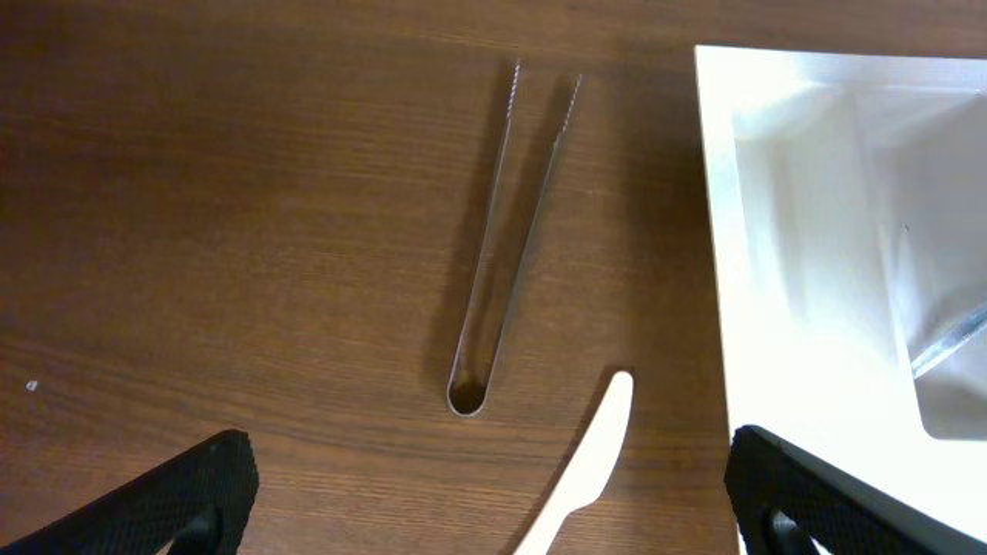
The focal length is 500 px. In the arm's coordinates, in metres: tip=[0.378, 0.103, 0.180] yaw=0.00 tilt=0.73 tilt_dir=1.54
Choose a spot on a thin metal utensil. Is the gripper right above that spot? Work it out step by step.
Thin metal utensil: at (460, 409)
Spot straight below the gripper: (483, 431)
Error right in the image ≈ -0.014 m
Error up in the image ≈ 0.012 m
Image right, in the arm's axes = (cos(yaw), sin(yaw)) = (cos(0.00), sin(0.00)) = (1.000, 0.000)
Image up, in the arm's axes = (-sin(yaw), cos(yaw)) = (0.000, 1.000)
Move = error right · image right + error up · image up = -0.014 · (1.000, 0.000) + 0.012 · (0.000, 1.000) = (-0.014, 0.012) m
Goal = tip + move = (0.378, 0.103) + (-0.014, 0.012) = (0.364, 0.115) m
Length of the move = √((-0.014)² + 0.012²) = 0.018 m
Lined up (within 0.02 m)? 0.018 < 0.02, so yes
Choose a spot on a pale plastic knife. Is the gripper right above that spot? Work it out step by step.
Pale plastic knife: at (583, 478)
Spot straight below the gripper: (483, 431)
Error right in the image ≈ 0.055 m
Error up in the image ≈ -0.024 m
Image right, in the arm's axes = (cos(yaw), sin(yaw)) = (cos(0.00), sin(0.00)) = (1.000, 0.000)
Image up, in the arm's axes = (-sin(yaw), cos(yaw)) = (0.000, 1.000)
Move = error right · image right + error up · image up = 0.055 · (1.000, 0.000) + (-0.024) · (0.000, 1.000) = (0.055, -0.024) m
Goal = tip + move = (0.378, 0.103) + (0.055, -0.024) = (0.433, 0.079) m
Length of the move = √(0.055² + (-0.024)²) = 0.060 m
Lined up (within 0.02 m)? 0.060 ≥ 0.02, so no
